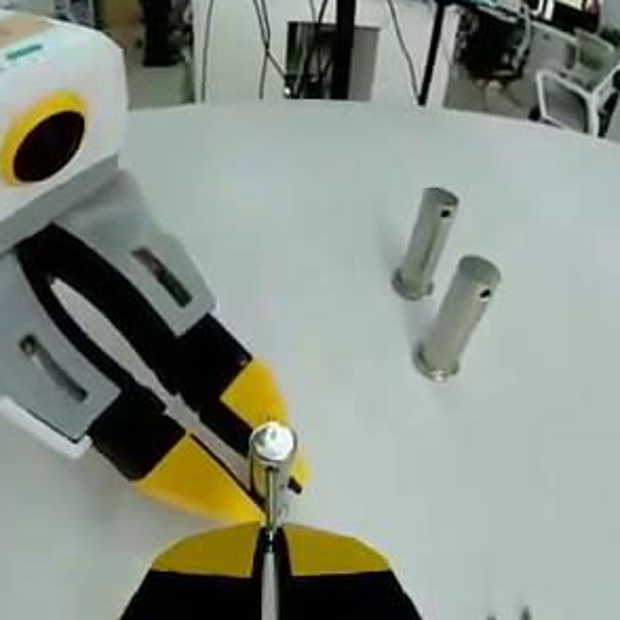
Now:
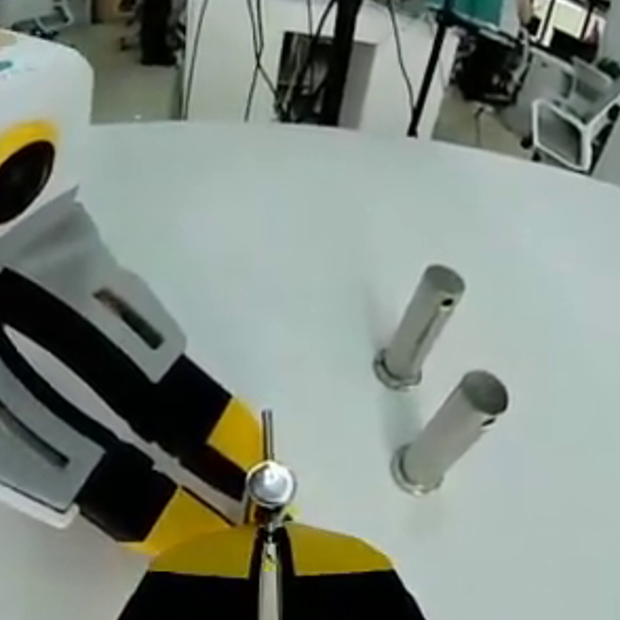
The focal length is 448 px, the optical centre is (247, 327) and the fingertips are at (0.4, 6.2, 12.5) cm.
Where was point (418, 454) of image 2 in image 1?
[434, 342]
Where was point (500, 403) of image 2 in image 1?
[494, 275]
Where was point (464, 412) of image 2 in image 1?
[466, 290]
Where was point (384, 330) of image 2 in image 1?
[396, 254]
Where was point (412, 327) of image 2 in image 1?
[419, 243]
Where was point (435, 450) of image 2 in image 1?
[448, 336]
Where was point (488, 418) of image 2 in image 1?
[485, 289]
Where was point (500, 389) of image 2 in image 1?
[491, 266]
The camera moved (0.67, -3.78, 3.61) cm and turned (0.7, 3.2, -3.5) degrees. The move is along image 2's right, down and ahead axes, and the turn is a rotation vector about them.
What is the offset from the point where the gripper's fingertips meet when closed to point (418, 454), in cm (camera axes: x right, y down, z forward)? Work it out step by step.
Same point in image 1: (434, 342)
Lens distortion: too large to triangulate
Estimated depth ~ 16.8 cm
Right of the camera ~ 6.9 cm
Down from the camera ~ 5.2 cm
Offset = (right, down, depth) - fingertips = (6.9, 5.2, 16.8) - (0.4, 6.2, 12.5) = (6.5, -1.0, 4.3) cm
Between the fingers? no
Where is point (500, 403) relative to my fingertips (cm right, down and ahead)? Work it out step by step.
Same point in image 1: (494, 275)
Lens distortion: too large to triangulate
Estimated depth ~ 13.5 cm
Right of the camera ~ 8.7 cm
Down from the camera ~ 2.6 cm
Offset = (right, down, depth) - fingertips = (8.7, 2.6, 13.5) - (0.4, 6.2, 12.5) = (8.3, -3.6, 1.0) cm
Between the fingers? no
